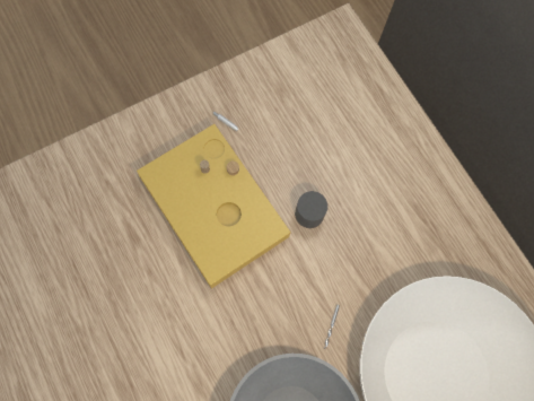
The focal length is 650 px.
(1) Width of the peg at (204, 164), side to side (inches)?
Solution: about 0.5 inches
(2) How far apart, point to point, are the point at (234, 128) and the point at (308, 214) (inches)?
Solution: about 7.6 inches
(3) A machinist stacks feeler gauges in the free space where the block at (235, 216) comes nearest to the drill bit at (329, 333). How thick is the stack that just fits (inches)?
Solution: about 4.8 inches
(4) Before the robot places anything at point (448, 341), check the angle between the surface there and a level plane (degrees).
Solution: about 0°
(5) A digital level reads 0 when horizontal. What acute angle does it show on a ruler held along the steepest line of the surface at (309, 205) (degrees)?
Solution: about 0°
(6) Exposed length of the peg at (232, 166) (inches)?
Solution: about 0.5 inches
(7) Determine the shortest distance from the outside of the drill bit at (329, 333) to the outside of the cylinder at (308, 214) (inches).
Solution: about 4.7 inches
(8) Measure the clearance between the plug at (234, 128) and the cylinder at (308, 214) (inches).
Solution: about 6.1 inches
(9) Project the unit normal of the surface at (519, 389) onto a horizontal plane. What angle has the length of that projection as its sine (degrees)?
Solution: about 55°
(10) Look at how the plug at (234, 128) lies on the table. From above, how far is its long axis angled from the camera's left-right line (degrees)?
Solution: about 37°
